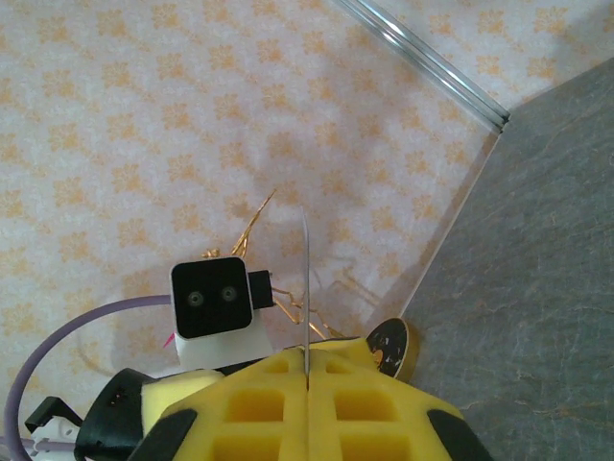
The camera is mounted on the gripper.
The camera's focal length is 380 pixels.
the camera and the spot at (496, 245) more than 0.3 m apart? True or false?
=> True.
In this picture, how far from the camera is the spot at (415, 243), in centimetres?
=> Approx. 76.6 cm.
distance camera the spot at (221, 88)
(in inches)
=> Approx. 27.4 in.
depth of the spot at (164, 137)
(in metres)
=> Approx. 0.666 m.
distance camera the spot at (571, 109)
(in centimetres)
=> Approx. 57.2 cm.
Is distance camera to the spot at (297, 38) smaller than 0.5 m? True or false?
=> False.
